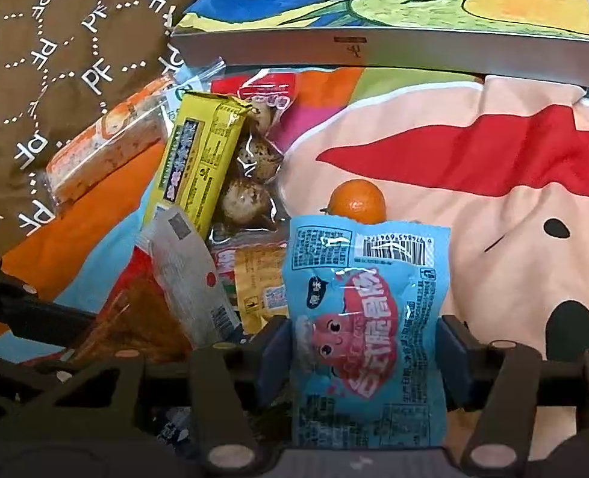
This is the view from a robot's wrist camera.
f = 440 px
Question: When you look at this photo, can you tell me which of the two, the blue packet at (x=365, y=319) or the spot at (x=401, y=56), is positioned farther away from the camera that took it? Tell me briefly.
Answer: The spot at (x=401, y=56), I'd say.

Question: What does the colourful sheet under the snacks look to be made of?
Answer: Fabric

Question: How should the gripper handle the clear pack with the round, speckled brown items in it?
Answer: Gently, without squeezing hard

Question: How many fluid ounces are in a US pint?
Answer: 16 fluid ounces

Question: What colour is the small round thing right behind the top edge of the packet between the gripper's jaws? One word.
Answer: Orange

